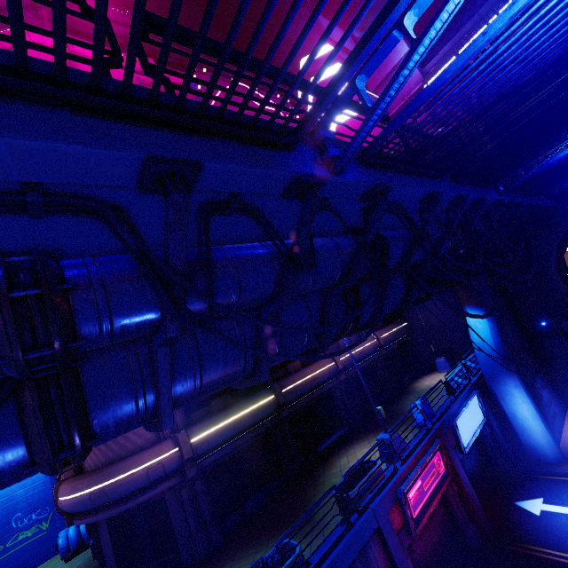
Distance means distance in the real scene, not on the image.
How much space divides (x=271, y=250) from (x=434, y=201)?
11.8ft

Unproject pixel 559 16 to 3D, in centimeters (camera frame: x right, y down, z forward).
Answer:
(268, -261, 277)

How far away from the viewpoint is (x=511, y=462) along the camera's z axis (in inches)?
607

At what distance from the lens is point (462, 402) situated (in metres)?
14.9

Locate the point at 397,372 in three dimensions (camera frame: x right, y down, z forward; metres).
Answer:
(9.21, 7.19, 23.11)

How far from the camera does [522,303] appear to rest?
64.8 feet

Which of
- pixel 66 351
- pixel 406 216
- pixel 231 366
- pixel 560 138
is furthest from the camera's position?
pixel 560 138

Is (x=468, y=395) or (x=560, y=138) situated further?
(x=468, y=395)

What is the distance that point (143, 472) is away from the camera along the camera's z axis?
1080 cm

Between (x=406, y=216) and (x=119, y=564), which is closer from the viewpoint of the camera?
(x=406, y=216)

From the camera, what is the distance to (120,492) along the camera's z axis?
10.6 metres

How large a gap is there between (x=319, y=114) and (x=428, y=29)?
104 cm

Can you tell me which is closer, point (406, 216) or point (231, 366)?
point (231, 366)

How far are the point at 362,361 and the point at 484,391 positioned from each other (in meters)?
7.26

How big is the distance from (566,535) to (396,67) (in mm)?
32173

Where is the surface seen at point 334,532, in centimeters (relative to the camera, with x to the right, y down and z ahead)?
(169, 835, 955)

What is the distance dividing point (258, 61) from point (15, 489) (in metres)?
27.1

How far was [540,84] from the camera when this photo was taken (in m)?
3.88

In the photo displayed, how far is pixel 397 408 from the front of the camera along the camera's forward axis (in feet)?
60.0

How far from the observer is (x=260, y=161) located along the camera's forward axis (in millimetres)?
2627

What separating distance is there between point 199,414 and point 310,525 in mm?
6398

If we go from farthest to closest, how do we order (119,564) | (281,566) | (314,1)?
(314,1), (119,564), (281,566)

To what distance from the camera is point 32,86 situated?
159 centimetres
